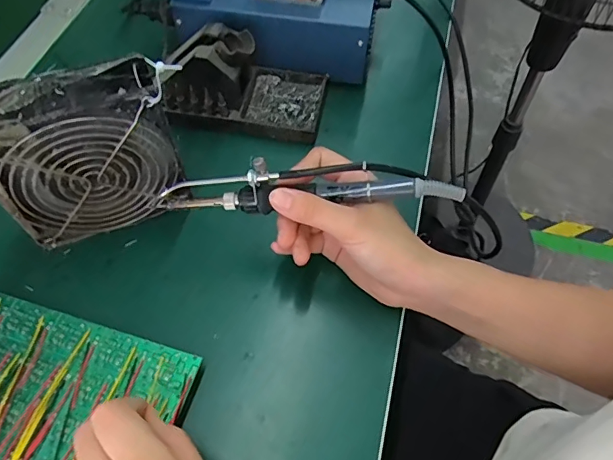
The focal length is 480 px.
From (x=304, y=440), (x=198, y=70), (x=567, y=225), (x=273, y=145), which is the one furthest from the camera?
(x=567, y=225)

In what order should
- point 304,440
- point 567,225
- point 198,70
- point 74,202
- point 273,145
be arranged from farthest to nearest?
1. point 567,225
2. point 273,145
3. point 198,70
4. point 74,202
5. point 304,440

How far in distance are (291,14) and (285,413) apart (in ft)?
1.067

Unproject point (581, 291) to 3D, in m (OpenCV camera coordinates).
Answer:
(0.199, 0.045, 0.347)

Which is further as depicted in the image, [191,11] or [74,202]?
[191,11]

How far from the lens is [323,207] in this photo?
1.010 feet

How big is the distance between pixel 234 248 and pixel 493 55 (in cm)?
152.4

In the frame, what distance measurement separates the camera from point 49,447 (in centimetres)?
28.6

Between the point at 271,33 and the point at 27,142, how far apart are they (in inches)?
9.15

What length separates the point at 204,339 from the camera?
32.8 cm

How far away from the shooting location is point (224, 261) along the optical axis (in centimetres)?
35.9

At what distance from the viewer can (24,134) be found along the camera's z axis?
0.928 ft

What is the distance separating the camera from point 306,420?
1.031 feet

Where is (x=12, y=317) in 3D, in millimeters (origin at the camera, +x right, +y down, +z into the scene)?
(-201, 60, 327)

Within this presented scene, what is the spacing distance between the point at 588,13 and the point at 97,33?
0.568 m

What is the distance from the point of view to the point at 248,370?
1.062 ft

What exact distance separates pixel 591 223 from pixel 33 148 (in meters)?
1.367

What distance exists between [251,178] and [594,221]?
50.09 inches

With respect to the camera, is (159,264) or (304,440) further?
(159,264)

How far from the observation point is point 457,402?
19.63 inches

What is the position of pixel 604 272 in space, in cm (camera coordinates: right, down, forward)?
(74.8, 10.7, 120.6)

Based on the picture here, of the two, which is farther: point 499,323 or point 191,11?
point 191,11

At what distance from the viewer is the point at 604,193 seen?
4.410ft
